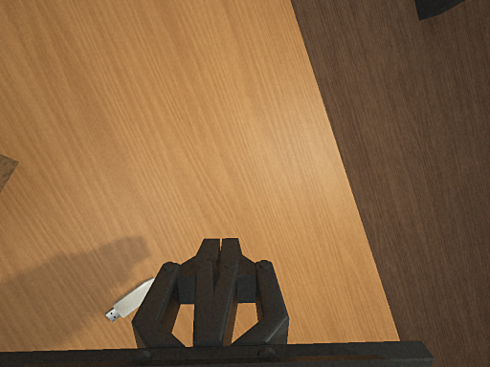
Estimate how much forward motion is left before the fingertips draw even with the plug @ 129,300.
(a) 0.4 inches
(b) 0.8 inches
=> (b)
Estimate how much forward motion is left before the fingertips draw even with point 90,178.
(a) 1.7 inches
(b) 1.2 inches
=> (a)
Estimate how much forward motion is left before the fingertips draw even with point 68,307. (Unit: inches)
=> 0.5 inches
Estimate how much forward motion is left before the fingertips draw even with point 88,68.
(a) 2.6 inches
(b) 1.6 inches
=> (a)
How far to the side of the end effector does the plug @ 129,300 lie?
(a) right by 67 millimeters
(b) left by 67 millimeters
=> (b)
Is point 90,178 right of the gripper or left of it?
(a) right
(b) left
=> (b)
